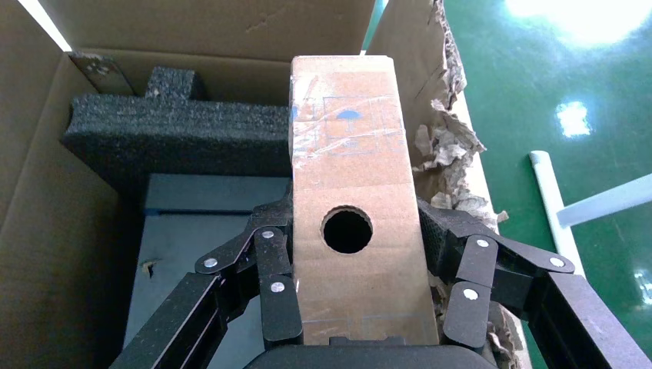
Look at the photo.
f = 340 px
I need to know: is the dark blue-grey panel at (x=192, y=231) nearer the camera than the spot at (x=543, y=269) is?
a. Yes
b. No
b. No
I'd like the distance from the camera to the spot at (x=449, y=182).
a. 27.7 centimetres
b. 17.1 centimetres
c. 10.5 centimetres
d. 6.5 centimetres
b. 17.1 centimetres
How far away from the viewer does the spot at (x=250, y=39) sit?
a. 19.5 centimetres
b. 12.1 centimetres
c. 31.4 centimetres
c. 31.4 centimetres
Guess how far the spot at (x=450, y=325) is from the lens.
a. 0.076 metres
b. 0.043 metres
a. 0.076 metres
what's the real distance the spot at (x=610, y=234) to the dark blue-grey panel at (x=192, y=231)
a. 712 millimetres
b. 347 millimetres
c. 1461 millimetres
c. 1461 millimetres
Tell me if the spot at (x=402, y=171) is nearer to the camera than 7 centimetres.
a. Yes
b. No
b. No
